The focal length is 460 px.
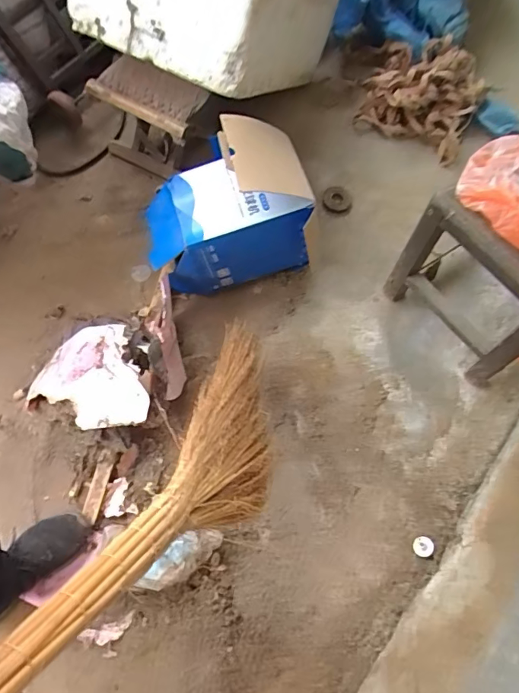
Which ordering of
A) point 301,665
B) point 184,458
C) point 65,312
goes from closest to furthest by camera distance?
point 184,458 < point 301,665 < point 65,312

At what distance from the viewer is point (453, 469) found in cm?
92.2

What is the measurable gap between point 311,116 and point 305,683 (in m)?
1.166

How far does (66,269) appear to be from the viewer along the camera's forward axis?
3.647 feet

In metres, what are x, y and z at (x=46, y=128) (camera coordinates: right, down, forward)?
(-0.538, -0.552, 1.164)

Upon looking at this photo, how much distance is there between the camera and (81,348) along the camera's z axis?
92.9 cm

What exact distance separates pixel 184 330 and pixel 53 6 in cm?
84.8

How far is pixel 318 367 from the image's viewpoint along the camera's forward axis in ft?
3.307

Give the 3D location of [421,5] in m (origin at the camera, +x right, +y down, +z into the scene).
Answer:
(0.358, -0.750, 1.013)

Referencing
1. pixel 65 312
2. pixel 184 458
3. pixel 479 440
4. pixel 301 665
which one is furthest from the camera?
pixel 65 312

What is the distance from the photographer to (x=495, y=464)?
0.905m

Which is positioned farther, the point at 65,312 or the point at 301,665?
the point at 65,312

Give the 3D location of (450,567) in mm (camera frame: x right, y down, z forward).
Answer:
(340, 395, 821)

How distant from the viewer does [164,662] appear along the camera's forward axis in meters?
0.825

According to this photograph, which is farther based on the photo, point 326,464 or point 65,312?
point 65,312

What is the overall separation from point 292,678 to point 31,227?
111.8 cm

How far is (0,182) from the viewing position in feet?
3.716

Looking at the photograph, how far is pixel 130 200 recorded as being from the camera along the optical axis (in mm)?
1117

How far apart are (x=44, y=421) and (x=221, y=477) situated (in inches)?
18.24

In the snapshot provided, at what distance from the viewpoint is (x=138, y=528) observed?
0.536 metres

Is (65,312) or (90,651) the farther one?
(65,312)

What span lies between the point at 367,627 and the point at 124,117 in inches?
49.29

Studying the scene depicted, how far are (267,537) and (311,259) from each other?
599mm
